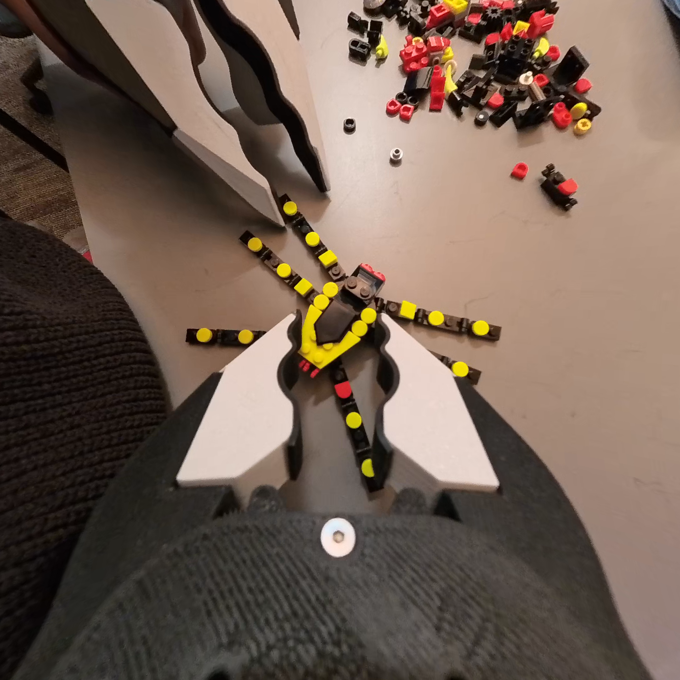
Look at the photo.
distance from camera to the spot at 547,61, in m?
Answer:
about 0.179 metres
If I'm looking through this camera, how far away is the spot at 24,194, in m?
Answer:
about 0.965 metres
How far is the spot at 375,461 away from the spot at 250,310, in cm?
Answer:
about 12.1 centimetres
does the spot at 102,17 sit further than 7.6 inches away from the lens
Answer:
nope
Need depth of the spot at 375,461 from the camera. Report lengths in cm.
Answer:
about 7.8 centimetres
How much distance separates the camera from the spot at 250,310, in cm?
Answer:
about 16.8 centimetres
